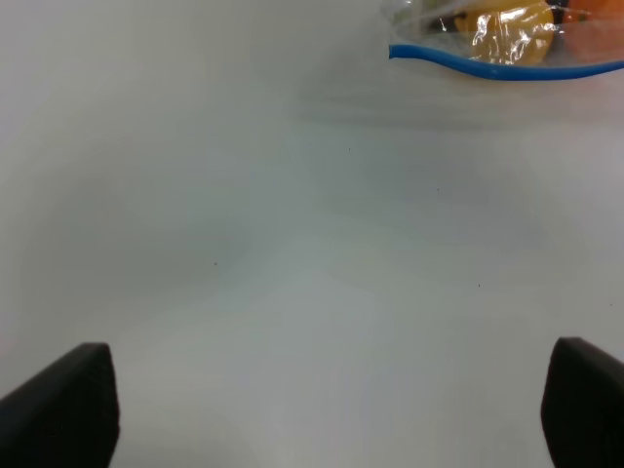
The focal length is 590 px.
Q1. depth from camera for pixel (173,79)
Tell me briefly.
A1. 54.6 cm, roughly.

Q2. Give me the depth of pixel (182,382). Tell me briefly.
A2. Roughly 37.9 cm from the viewpoint.

Q3. Tell me whether pixel (55,196) is closer to the camera than pixel (338,340). Write 1 for yes and 0 for no.
A3. 0

Q4. Estimate the distance from the camera to pixel (459,292). Answer in a sentence.
A4. I'd estimate 42.1 cm.

Q5. What distance separates pixel (382,126) from the camera? Answer in a sentence.
A5. The camera is 52.7 cm from pixel (382,126).

Q6. Checking: how far is pixel (444,433) from my camera right now? Tell me briefly.
A6. 35.8 cm or so.

